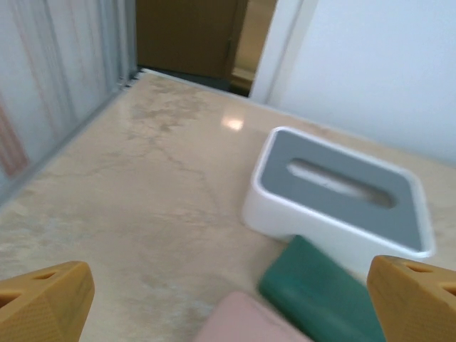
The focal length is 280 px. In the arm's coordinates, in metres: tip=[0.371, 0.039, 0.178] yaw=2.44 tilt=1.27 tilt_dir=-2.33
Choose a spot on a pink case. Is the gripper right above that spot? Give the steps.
Pink case: at (246, 323)
Spot straight below the gripper: below the image
Gap right in the image ≈ 0.042 m
Gap up in the image ≈ 0.028 m
Image right, in the arm's axes = (cos(yaw), sin(yaw)) = (cos(2.44), sin(2.44)) = (-0.764, 0.645)
Image up, in the arm's axes = (-sin(yaw), cos(yaw)) = (-0.645, -0.764)
Move = gap right × image right + gap up × image up = 0.042 × (-0.764, 0.645) + 0.028 × (-0.645, -0.764) = (-0.050, 0.006) m
New position = tip + move = (0.371, 0.039) + (-0.050, 0.006) = (0.321, 0.045) m
Length of the move = √((-0.050)² + 0.006²) = 0.050 m
Lined up (within 0.02 m)? 0.050 ≥ 0.02, so no
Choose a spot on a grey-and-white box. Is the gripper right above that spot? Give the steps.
Grey-and-white box: at (335, 195)
Spot straight below the gripper: below the image
Gap right in the image ≈ 0.132 m
Gap up in the image ≈ 0.143 m
Image right, in the arm's axes = (cos(yaw), sin(yaw)) = (cos(2.44), sin(2.44)) = (-0.764, 0.645)
Image up, in the arm's axes = (-sin(yaw), cos(yaw)) = (-0.645, -0.764)
Move = gap right × image right + gap up × image up = 0.132 × (-0.764, 0.645) + 0.143 × (-0.645, -0.764) = (-0.193, -0.024) m
New position = tip + move = (0.371, 0.039) + (-0.193, -0.024) = (0.178, 0.015) m
Length of the move = √((-0.193)² + (-0.024)²) = 0.194 m
Lined up (within 0.02 m)? 0.194 ≥ 0.02, so no
